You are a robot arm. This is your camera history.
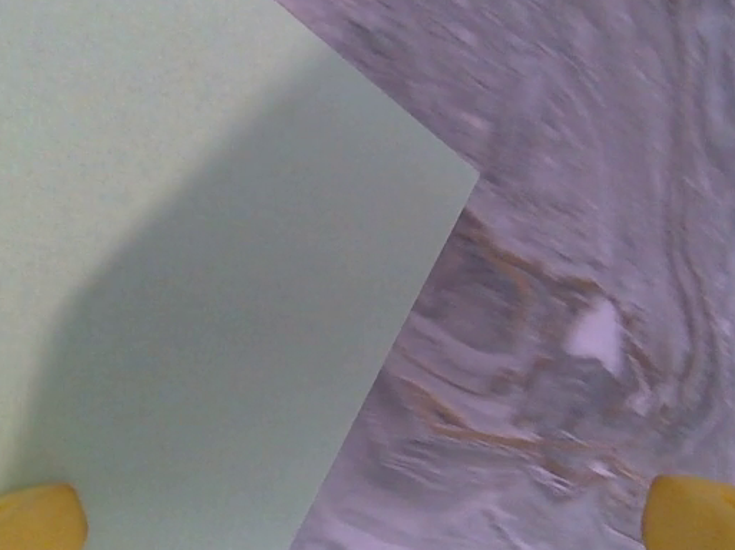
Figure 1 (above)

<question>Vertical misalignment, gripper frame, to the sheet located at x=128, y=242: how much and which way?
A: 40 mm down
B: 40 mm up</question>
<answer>B</answer>
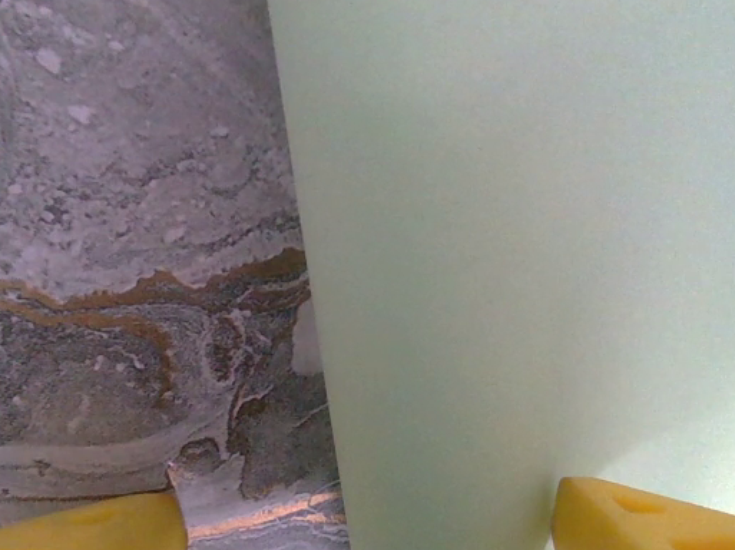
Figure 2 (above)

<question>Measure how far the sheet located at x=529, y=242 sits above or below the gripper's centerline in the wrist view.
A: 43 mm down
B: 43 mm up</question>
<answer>B</answer>
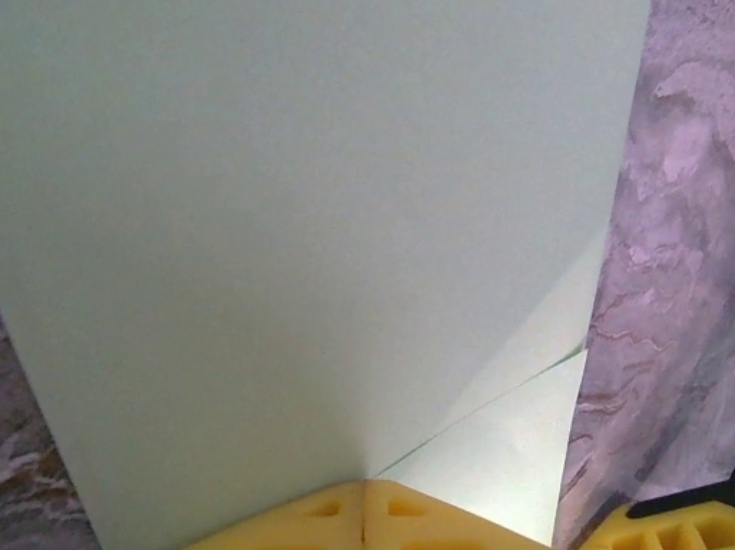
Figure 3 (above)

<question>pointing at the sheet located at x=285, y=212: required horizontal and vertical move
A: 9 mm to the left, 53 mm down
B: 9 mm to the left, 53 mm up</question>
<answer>B</answer>
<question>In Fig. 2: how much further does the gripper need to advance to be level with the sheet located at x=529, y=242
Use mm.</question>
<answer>10 mm</answer>
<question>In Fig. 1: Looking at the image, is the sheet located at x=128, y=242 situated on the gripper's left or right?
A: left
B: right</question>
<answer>A</answer>
